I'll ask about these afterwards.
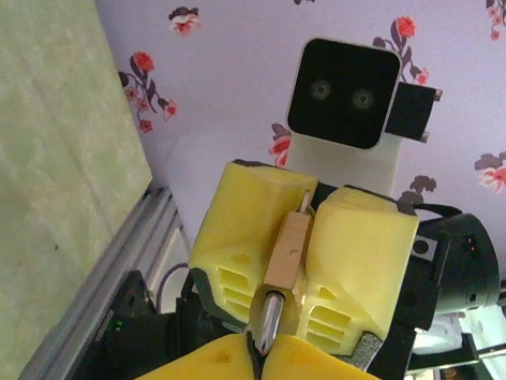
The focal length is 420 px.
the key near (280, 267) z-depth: 9.8 centimeters
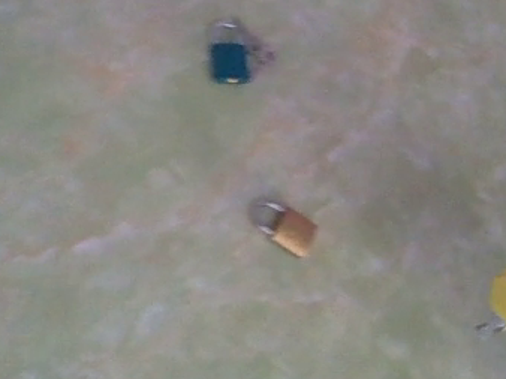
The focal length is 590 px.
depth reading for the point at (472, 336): 42.4 centimeters
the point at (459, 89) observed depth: 46.9 centimeters
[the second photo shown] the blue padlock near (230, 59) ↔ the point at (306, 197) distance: 10.4 centimeters
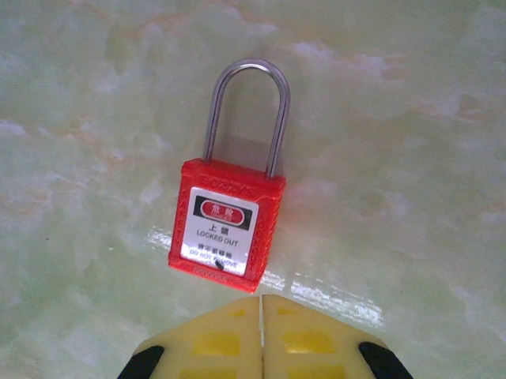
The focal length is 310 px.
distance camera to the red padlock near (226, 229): 11.8 centimeters
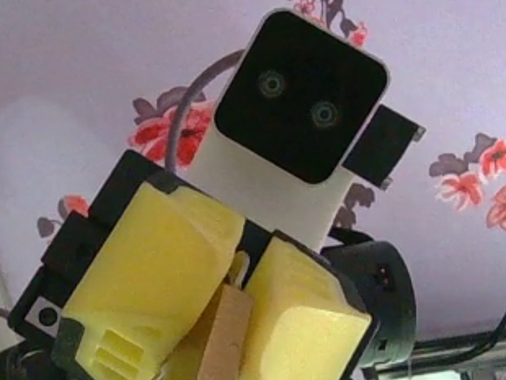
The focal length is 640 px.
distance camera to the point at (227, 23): 63.8 centimeters
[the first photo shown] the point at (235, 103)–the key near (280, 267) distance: 56.1 centimeters
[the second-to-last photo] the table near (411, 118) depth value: 11.4 centimeters
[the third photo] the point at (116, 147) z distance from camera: 14.4 centimeters
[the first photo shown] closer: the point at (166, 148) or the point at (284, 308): the point at (284, 308)
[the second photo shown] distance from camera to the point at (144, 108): 36.3 centimeters
